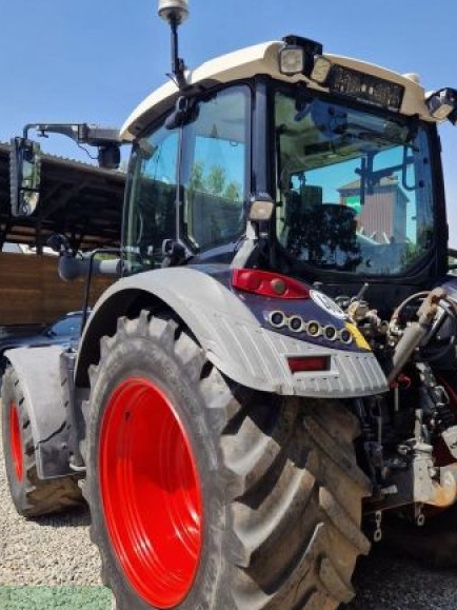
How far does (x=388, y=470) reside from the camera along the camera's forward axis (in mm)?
2123

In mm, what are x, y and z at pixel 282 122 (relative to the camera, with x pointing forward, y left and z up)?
(2470, -222, 736)

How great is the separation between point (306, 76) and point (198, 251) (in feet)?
2.75

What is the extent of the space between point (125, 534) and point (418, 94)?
7.94 feet

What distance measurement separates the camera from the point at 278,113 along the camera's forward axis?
2.46 meters

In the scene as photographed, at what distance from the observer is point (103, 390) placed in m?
2.51

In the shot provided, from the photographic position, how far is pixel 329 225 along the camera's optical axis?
8.55 feet

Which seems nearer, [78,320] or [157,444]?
[157,444]

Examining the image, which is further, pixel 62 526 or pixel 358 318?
pixel 62 526

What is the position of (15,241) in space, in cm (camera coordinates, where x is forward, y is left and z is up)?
(1935, 675, 198)

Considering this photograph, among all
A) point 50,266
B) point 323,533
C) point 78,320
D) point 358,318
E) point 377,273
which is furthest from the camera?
point 50,266

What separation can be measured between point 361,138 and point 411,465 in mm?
1541

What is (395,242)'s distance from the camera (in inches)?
114

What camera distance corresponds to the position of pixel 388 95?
2.79 m

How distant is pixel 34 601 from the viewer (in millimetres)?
2662

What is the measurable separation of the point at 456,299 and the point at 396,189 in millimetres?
652

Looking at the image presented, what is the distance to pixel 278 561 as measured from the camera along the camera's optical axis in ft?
5.62

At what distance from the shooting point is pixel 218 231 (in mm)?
2590

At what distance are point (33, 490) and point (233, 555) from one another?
228cm

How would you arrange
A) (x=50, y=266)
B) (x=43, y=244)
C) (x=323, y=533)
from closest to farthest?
1. (x=323, y=533)
2. (x=50, y=266)
3. (x=43, y=244)

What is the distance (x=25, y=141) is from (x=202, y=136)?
102 cm

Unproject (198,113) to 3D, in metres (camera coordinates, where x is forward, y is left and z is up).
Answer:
(2.75, 0.13, 0.85)

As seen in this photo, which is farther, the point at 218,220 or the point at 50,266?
the point at 50,266
